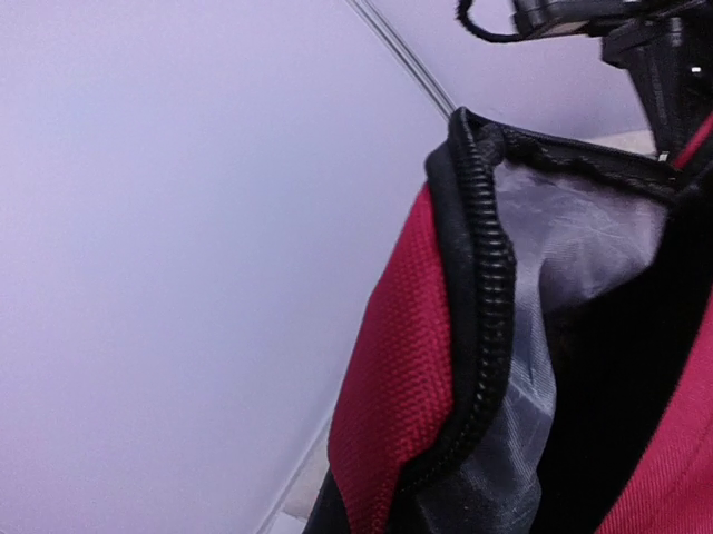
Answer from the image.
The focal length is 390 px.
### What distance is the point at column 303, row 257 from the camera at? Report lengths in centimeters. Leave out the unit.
65.8

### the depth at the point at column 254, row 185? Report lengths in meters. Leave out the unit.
0.607

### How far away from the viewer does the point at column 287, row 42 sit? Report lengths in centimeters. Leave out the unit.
63.8

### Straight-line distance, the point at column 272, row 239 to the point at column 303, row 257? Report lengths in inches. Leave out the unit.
2.5

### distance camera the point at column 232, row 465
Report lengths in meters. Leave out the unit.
0.568

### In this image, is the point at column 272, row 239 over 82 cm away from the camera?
No

